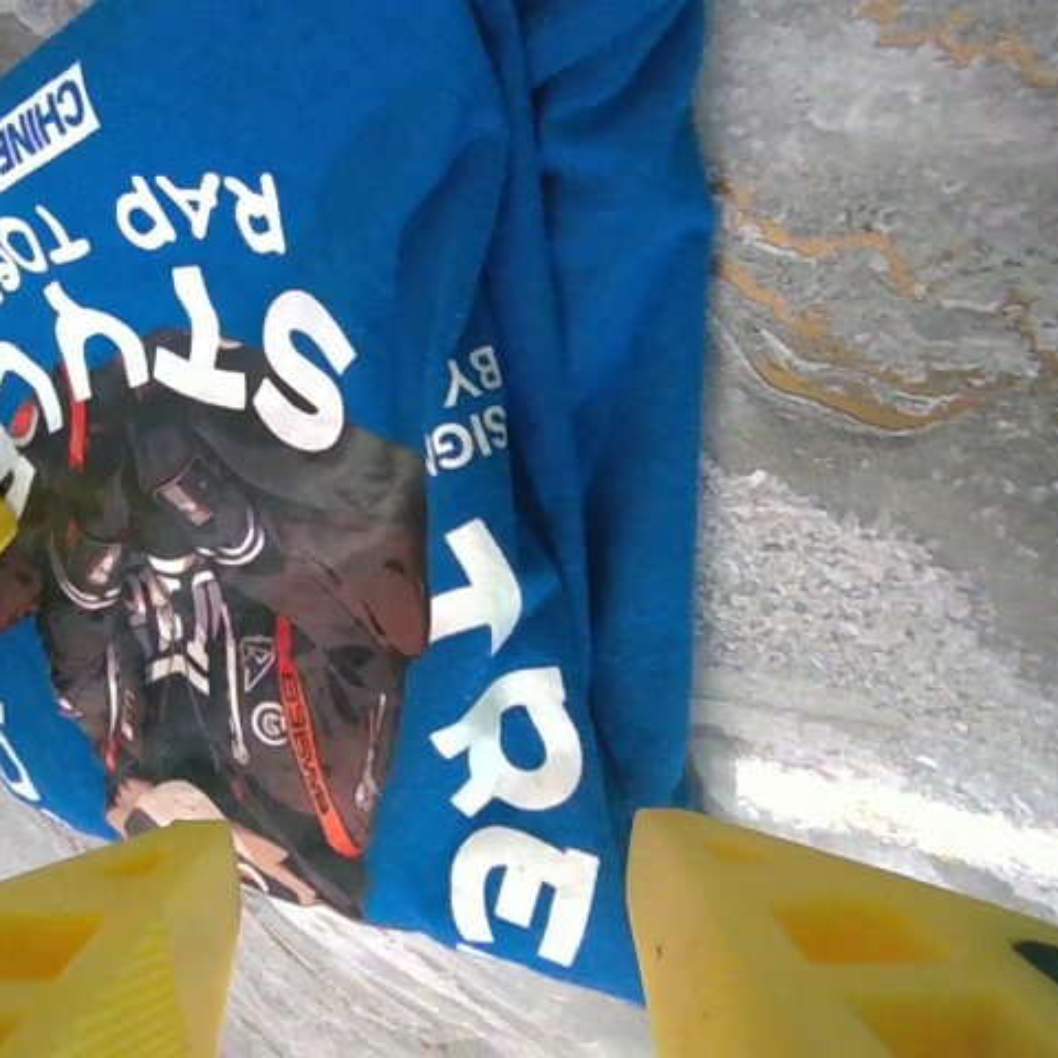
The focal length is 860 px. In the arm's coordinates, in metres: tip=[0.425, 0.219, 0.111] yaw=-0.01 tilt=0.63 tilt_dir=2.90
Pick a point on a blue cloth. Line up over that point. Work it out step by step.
Blue cloth: at (448, 252)
Spot straight below the gripper: (686, 614)
Error right in the picture ≈ -0.038 m
Error up in the picture ≈ 0.063 m
Picture right, in the arm's axes = (cos(yaw), sin(yaw)) = (cos(-0.01), sin(-0.01)) = (1.000, -0.010)
Picture up, in the arm's axes = (-sin(yaw), cos(yaw)) = (0.010, 1.000)
Move = error right × picture right + error up × picture up = -0.038 × (1.000, -0.010) + 0.063 × (0.010, 1.000) = (-0.037, 0.063) m
Target = tip + move = (0.425, 0.219) + (-0.037, 0.063) = (0.388, 0.282) m
Length of the move = √((-0.037)² + 0.063²) = 0.073 m
Lined up before moving (within 0.02 m)? 0.073 ≥ 0.02, so no
